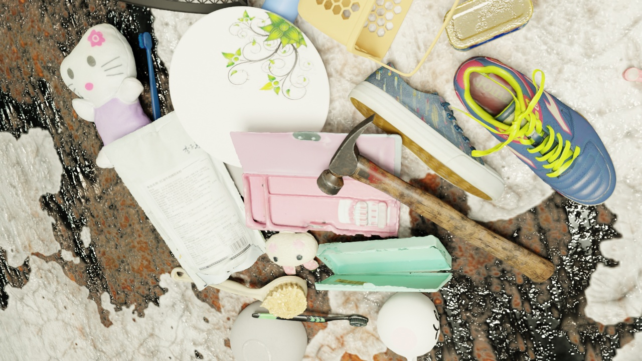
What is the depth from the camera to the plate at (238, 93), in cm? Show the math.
Edges: (168, 86), (329, 86)
Actual size across the view ≈ 22.9 cm
Size in pixels = 329 - 168 = 161 px
Focal length ≈ 460 px
Distance = focal length × actual size / size in pixels = 460 × 22.9 / 161 = 65.4 cm
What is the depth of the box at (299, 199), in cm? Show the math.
Edges: (236, 153), (401, 158)
Actual size across the view ≈ 23.5 cm
Size in pixels = √((401 - 236)² + (158 - 153)²) = 165 px
Distance = focal length × actual size / size in pixels = 460 × 23.5 / 165 = 65.5 cm
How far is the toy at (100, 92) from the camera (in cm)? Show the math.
Edges: (87, 30), (126, 135)
Actual size across the view ≈ 18.0 cm
Size in pixels = √((126 - 87)² + (135 - 30)²) = 112 px
Distance = focal length × actual size / size in pixels = 460 × 18.0 / 112 = 73.9 cm
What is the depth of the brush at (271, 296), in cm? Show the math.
Edges: (171, 276), (307, 287)
Actual size across the view ≈ 23.0 cm
Size in pixels = √((307 - 171)² + (287 - 276)²) = 136 px
Distance = focal length × actual size / size in pixels = 460 × 23.0 / 136 = 77.8 cm
